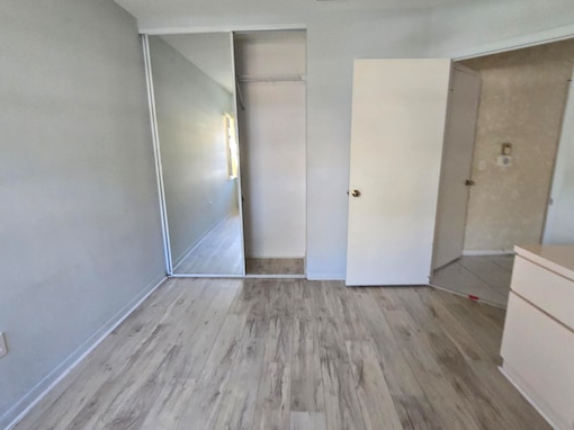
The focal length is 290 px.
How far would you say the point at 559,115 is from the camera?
339 cm

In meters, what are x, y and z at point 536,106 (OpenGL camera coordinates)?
(2.87, 1.26, -3.44)

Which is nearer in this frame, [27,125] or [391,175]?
[27,125]

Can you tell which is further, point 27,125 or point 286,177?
point 286,177

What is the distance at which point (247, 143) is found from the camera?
352 cm

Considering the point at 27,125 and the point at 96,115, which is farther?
the point at 96,115

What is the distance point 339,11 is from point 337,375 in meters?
2.96

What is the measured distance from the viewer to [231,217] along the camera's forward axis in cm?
586

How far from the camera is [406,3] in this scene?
254 cm

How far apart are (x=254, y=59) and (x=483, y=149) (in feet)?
9.55

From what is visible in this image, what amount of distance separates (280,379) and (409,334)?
1.05m

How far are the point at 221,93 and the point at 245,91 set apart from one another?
6.83 feet

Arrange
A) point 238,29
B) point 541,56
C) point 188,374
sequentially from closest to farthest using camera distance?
point 188,374, point 238,29, point 541,56

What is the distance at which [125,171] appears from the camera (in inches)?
95.1

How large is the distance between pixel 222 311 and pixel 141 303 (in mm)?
790

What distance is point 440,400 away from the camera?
165 centimetres

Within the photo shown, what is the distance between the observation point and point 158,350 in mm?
2023

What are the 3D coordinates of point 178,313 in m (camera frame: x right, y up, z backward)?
(-0.96, -0.86, -2.48)

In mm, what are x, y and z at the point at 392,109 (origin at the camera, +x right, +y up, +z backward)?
(929, 941, -2594)

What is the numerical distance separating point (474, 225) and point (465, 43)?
84.9 inches

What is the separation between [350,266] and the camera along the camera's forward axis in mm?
2900

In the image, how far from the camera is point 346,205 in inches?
118

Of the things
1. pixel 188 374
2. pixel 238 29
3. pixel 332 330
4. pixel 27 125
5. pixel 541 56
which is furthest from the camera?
pixel 541 56
